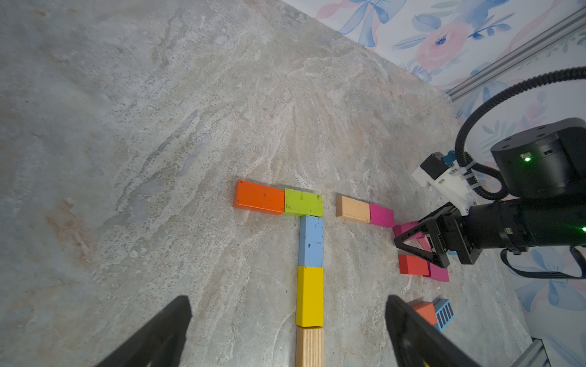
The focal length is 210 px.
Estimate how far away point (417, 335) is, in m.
0.07
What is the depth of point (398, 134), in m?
0.46
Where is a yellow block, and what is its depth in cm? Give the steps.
Location: (310, 276)
Edge pixels: (297, 296), (323, 297)
Size in pixels = sqrt((323 - 297)**2 + (297 - 296)**2) = 26 px
Actual size ~ 3.3 cm
Depth = focal length * actual size / size in pixels = 210 * 3.3 / 26 = 26.7 cm
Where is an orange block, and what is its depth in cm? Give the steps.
Location: (259, 198)
Edge pixels: (234, 193), (284, 202)
Size in pixels = sqrt((284 - 234)**2 + (202 - 193)**2) = 51 px
Actual size ~ 6.2 cm
Depth = focal length * actual size / size in pixels = 210 * 6.2 / 51 = 25.5 cm
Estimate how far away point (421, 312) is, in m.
0.32
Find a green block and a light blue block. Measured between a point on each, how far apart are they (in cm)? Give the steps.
Green block: at (302, 203), depth ~ 27.0 cm
Light blue block: at (312, 223), depth ~ 27.0 cm
Offset in the image plane ~ 2.8 cm
Depth offset = 27.0 - 27.0 = 0.0 cm
Straight-line distance = sqrt(offset in the image plane**2 + depth offset**2) = sqrt(2.8**2 + 0.0**2) = 2.8 cm
